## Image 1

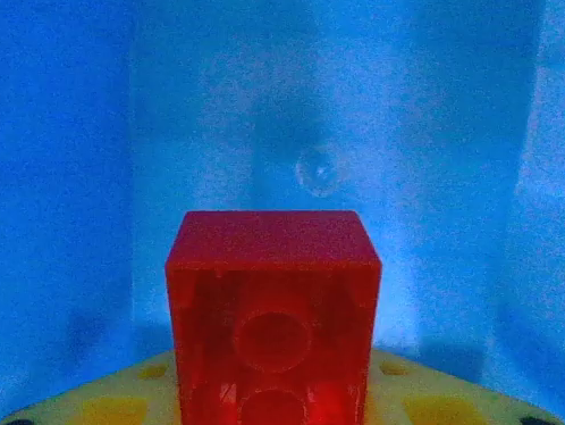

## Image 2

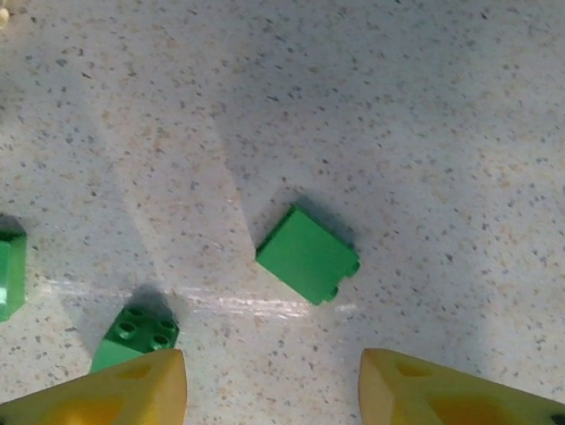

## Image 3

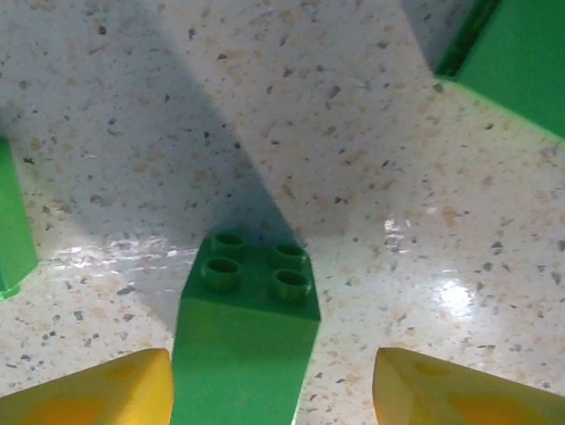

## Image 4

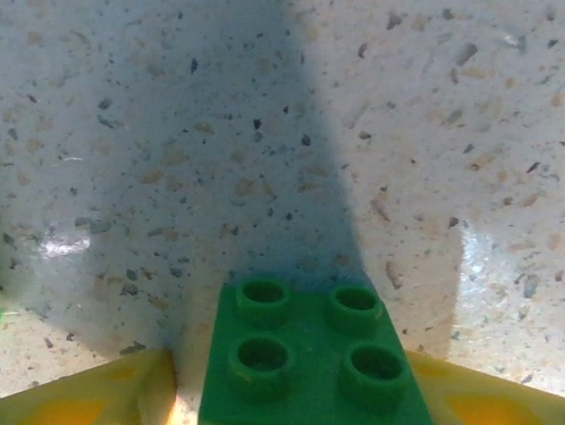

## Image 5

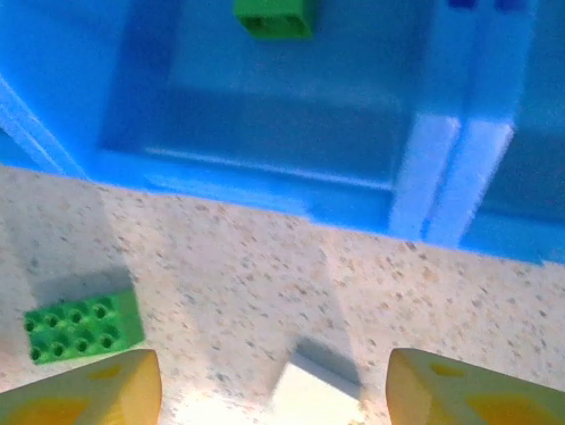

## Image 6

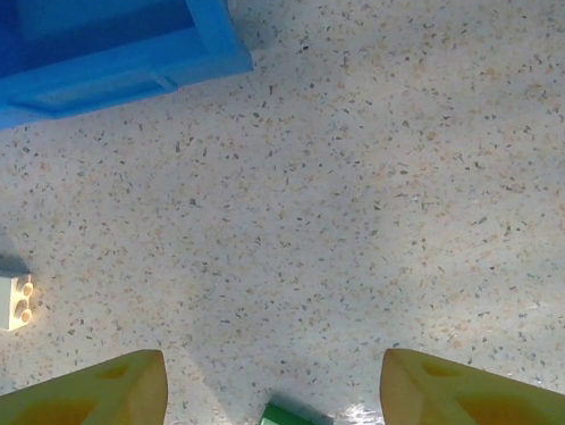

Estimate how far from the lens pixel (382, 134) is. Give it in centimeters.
23 cm.

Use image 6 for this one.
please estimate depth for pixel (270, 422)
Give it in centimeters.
23 cm.

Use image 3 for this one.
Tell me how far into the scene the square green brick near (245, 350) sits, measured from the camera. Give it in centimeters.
10 cm.

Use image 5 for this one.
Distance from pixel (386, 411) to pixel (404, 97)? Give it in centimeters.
15 cm.

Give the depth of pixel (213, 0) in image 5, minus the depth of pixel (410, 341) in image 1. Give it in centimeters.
8 cm.

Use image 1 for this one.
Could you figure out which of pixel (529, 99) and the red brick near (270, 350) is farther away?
Pixel (529, 99).

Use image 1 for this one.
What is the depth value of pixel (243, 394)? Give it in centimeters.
7 cm.

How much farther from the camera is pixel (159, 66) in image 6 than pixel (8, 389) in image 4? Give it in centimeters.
9 cm.

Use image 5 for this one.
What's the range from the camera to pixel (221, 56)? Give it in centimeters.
23 cm.

